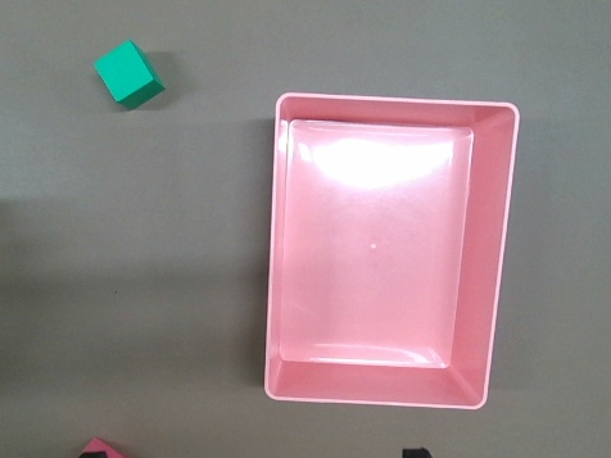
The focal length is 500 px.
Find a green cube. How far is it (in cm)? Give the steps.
Location: (125, 69)
Endpoints: (109, 89), (149, 62)
Size in the image = sqrt((149 - 109)**2 + (89 - 62)**2) = 48 px
True size ~ 5.4 cm
Distance = focal length * true size / size in the image = 500 * 5.4 / 48 = 56.2 cm
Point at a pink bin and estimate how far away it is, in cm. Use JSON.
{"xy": [393, 187], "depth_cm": 60.0}
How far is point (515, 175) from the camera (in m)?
0.593
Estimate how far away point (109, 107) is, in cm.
59.0
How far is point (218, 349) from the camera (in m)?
0.639
